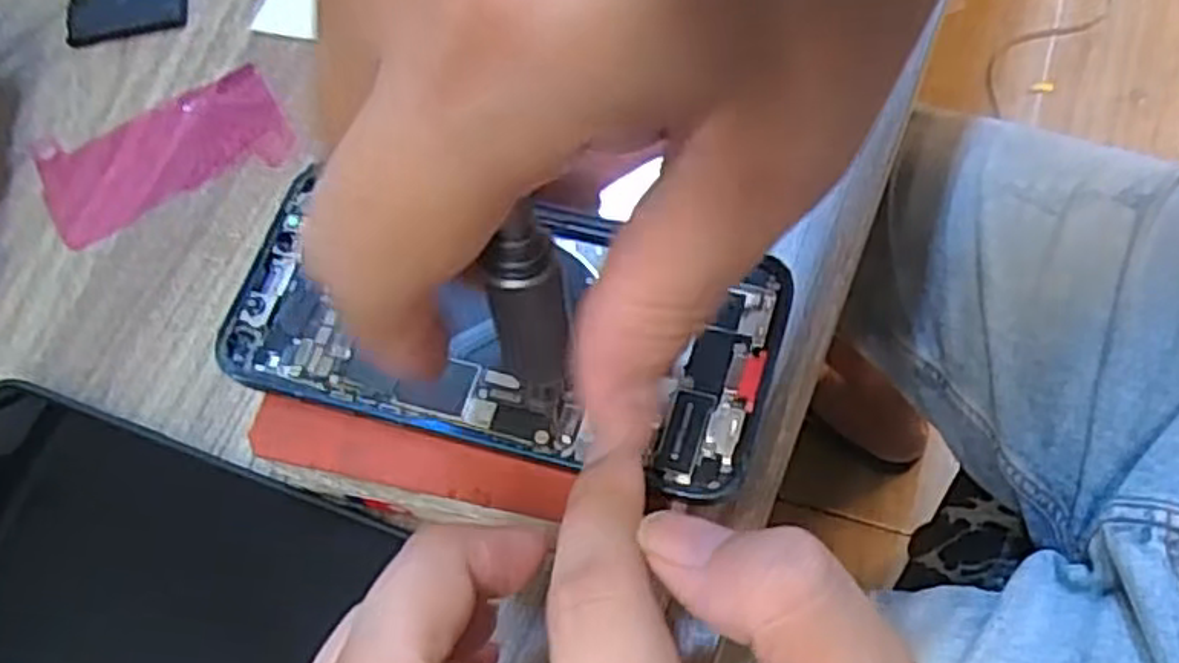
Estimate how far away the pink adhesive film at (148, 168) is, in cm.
32.9
